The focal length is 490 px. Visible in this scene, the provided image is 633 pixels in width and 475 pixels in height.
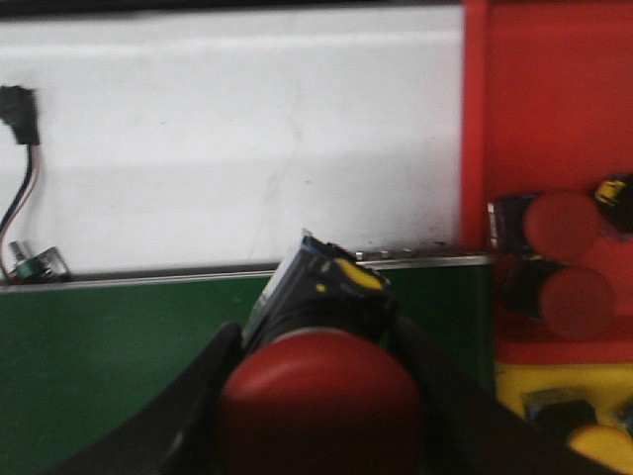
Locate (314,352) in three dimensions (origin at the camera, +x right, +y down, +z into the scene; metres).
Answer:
(0.000, 0.020, 0.077)

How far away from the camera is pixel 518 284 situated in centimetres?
29.9

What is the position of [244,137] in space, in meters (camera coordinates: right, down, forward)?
(-0.048, -0.062, 0.338)

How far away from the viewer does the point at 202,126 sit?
339 millimetres

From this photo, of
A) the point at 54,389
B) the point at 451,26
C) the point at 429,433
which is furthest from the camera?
the point at 451,26

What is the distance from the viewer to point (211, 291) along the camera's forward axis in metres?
0.27

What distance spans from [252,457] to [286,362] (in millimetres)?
15

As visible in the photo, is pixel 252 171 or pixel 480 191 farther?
pixel 252 171

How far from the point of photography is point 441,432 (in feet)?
0.24

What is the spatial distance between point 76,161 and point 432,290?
0.842 feet

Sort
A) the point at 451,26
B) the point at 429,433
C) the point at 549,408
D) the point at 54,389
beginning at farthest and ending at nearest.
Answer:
the point at 451,26 → the point at 549,408 → the point at 54,389 → the point at 429,433

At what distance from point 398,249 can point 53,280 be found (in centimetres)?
23.9

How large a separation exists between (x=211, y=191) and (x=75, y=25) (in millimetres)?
150

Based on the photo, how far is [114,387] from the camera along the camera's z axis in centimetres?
27.3

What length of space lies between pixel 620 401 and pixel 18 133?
440 mm

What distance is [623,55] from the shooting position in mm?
322

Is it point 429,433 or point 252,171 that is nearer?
point 429,433

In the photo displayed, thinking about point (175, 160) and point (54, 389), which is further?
point (175, 160)

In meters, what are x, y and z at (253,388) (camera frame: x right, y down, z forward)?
(-0.009, 0.025, 0.076)

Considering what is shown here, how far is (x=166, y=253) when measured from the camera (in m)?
0.34

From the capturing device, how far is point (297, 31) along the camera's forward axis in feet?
1.10

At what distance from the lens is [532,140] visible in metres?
0.32

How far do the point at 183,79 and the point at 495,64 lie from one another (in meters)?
0.21
